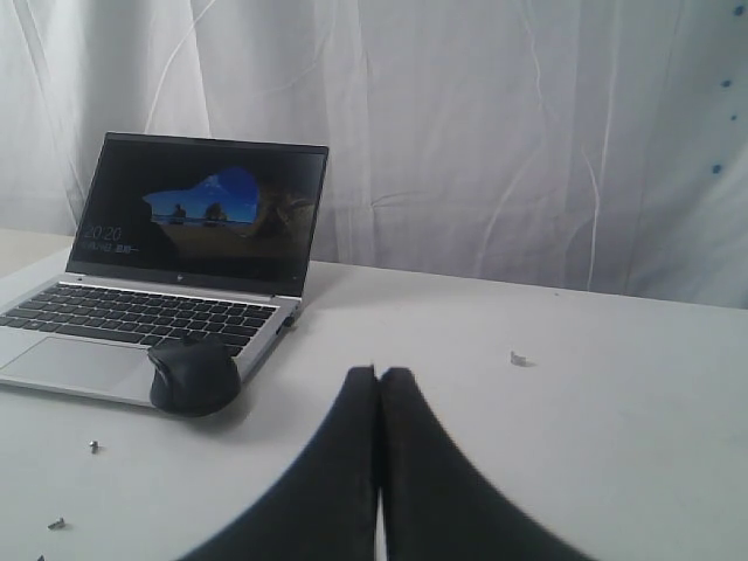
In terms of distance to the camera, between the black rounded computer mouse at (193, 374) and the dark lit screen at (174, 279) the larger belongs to the dark lit screen.
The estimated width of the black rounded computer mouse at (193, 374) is 6.8 centimeters.
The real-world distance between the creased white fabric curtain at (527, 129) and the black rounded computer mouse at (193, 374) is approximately 53.1 centimeters.
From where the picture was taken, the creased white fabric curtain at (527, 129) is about 76.3 centimeters away.
